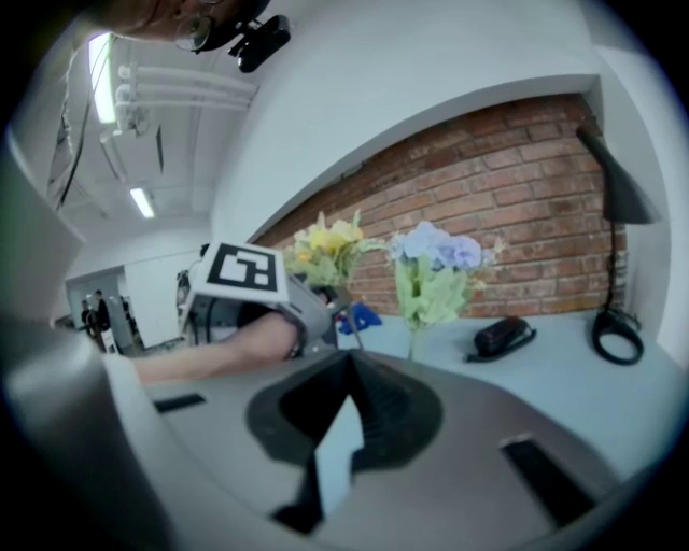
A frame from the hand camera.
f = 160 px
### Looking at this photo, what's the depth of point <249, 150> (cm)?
110.4 centimeters.

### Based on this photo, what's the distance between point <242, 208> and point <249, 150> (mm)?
549 millimeters.

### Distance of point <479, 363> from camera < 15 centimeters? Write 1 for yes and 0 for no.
0

